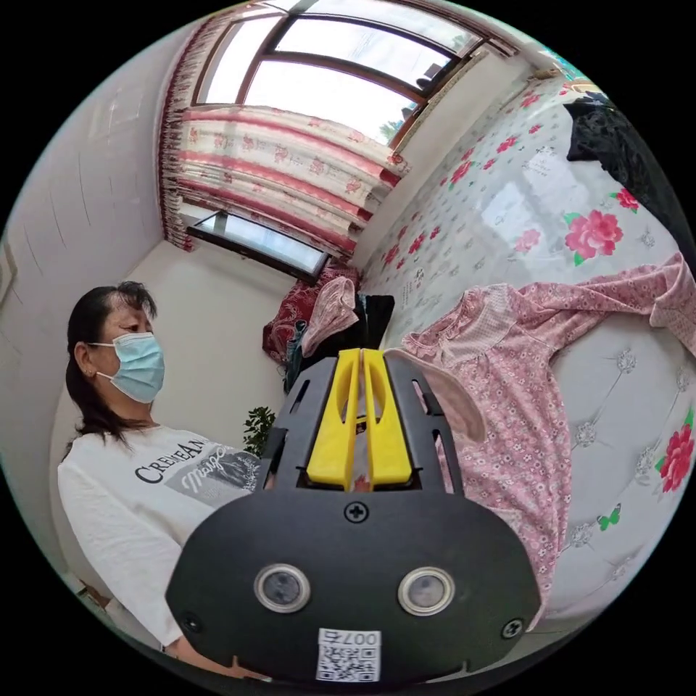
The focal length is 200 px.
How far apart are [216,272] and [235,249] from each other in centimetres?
59.8

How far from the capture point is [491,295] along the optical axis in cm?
39.0

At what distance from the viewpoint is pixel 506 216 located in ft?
1.34

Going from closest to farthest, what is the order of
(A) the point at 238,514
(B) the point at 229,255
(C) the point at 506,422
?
(A) the point at 238,514 < (C) the point at 506,422 < (B) the point at 229,255

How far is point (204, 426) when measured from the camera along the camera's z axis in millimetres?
1434

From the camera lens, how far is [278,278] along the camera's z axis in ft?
7.31

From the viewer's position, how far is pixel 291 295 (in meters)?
1.75

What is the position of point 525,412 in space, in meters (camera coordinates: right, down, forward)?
(0.278, 0.087, 0.237)

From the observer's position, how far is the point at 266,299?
82.06 inches

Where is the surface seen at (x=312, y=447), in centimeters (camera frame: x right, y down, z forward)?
(-1.3, 3.2, 6.7)

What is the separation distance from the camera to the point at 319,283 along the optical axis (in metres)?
1.84

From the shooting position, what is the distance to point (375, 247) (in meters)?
1.69

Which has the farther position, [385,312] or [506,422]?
[385,312]

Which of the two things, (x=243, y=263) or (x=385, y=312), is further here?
(x=243, y=263)

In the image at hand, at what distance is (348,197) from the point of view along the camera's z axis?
1.35 m

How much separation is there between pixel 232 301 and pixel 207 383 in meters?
0.90

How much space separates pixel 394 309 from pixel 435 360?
491 mm

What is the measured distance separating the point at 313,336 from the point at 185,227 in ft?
7.70

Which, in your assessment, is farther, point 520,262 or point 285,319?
point 285,319

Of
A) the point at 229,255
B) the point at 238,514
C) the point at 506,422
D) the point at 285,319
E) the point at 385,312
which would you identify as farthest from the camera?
the point at 229,255

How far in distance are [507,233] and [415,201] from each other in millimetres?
1190

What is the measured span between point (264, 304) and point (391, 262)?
142.3 cm

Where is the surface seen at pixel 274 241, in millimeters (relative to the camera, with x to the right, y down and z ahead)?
(-793, -1240, 1918)
